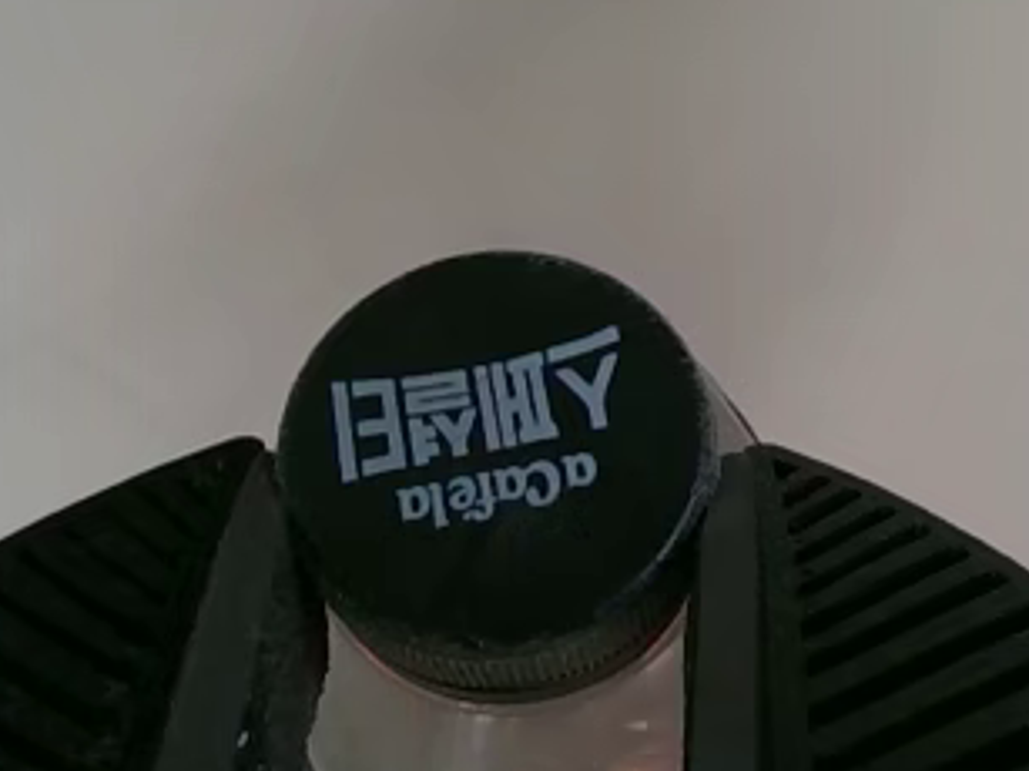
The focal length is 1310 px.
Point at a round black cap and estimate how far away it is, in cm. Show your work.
Position in the image: (501, 460)
Endpoints: (440, 689), (545, 255)
Span in the image = sqrt((545 - 440)^2 + (689 - 255)^2) = 447 px
True span ≈ 4.2 cm
Depth = focal length * true span / span in the image = 1310 * 4.2 / 447 = 12.3 cm
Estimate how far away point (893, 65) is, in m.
0.350
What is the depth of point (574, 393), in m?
0.119
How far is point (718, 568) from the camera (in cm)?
10.6
